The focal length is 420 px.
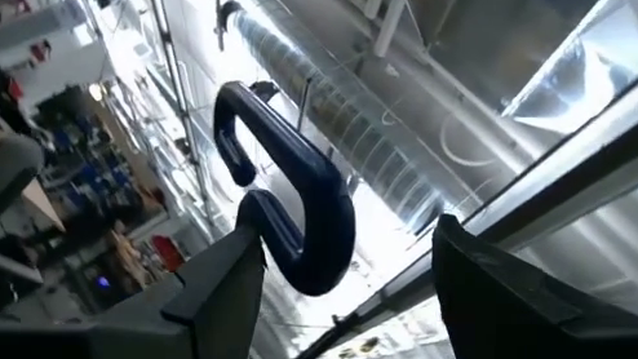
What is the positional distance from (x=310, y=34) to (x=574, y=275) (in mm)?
2085

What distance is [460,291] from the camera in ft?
0.28

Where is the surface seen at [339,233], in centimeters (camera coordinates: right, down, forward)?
(0.4, 1.2, 9.2)

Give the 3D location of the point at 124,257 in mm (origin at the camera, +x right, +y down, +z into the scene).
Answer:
(-1986, 795, 4242)

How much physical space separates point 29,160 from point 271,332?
4.61m

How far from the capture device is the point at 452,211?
7.432ft

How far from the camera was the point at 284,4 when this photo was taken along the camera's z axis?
9.477ft

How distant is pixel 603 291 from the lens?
6.925ft

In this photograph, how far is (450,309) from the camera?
0.09m

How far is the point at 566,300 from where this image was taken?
6.5 cm

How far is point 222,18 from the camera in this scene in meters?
3.12

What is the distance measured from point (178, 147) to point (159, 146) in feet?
0.71

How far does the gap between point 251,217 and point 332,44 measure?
2.77 meters

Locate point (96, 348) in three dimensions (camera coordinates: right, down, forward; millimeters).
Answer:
(-19, 15, 36)

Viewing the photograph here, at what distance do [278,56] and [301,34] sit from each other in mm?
210

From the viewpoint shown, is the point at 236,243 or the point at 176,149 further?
the point at 176,149

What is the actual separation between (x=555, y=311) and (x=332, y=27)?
2808 millimetres

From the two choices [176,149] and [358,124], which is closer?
[358,124]

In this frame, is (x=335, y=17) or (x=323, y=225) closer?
(x=323, y=225)

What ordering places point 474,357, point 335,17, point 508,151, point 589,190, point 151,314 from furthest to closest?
point 335,17 > point 508,151 > point 589,190 > point 474,357 > point 151,314

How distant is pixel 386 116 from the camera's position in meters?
2.48

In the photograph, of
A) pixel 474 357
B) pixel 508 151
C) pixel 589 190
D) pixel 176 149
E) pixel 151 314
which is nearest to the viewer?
pixel 151 314

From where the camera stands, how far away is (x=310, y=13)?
277.1 centimetres
